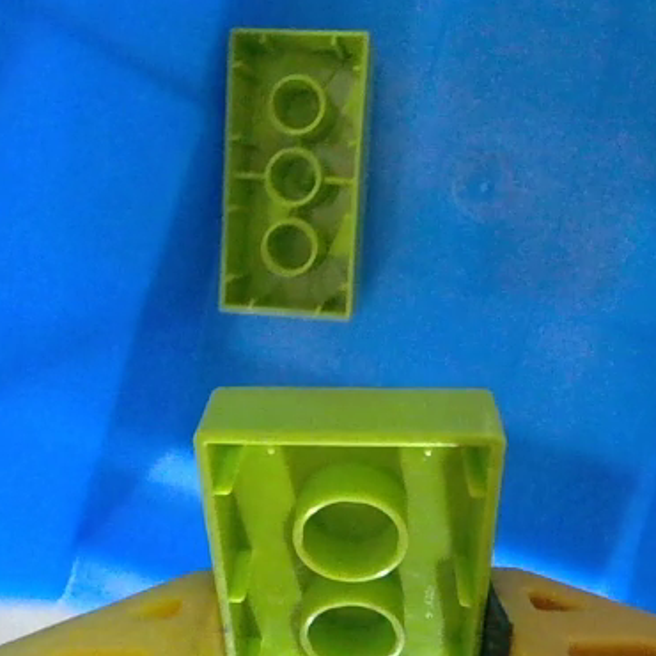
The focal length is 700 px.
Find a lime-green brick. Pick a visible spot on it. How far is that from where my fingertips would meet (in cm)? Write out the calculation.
Where the fingertips would meet: pixel (355, 609), depth ≈ 9.3 cm
Lime-green brick: pixel (350, 499), depth ≈ 7.5 cm
Ahead = object depth − fingertip depth = 7.5 − 9.3 = -1.8 cm
Right of the fingertips ≈ -0.1 cm
Down from the fingertips ≈ -1.9 cm
Straight-line distance = √(ahead² + right² + down²) = √((-1.8)² + (-0.1)² + (-1.9)²) = 2.6 cm
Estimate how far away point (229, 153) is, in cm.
15.7
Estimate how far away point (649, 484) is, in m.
0.181
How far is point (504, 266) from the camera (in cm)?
17.6
